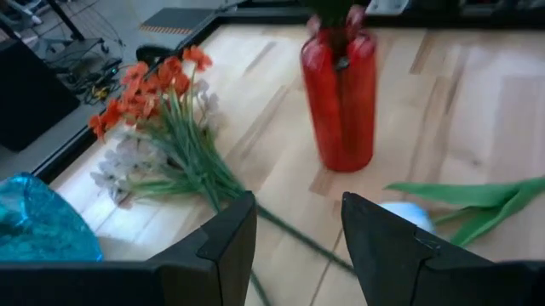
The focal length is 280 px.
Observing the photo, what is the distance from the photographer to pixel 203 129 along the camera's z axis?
0.32 meters

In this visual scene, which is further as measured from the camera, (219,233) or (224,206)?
(224,206)

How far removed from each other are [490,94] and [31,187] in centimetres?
41.7

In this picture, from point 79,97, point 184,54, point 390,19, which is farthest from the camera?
point 79,97

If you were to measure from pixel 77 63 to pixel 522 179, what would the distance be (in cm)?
326.6

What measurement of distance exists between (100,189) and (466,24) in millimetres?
481

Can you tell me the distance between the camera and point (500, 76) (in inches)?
10.98

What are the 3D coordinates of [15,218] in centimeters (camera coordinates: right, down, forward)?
(-18.8, 4.5, 19.8)

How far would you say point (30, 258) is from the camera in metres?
0.20

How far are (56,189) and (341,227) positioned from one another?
1.127ft

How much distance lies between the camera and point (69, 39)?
289.3 cm

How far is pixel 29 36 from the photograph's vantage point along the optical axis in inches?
112.58

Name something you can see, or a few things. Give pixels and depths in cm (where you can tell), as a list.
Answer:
- loose white tulip [402,212]
- red vase [340,100]: 19.7 cm

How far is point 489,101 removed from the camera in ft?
0.86

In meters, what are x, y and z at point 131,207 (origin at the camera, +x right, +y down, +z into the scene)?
(-0.150, 0.055, 0.288)

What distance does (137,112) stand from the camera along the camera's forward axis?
1.021 feet

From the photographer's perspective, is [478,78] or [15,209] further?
[478,78]

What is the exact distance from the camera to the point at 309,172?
0.26 m
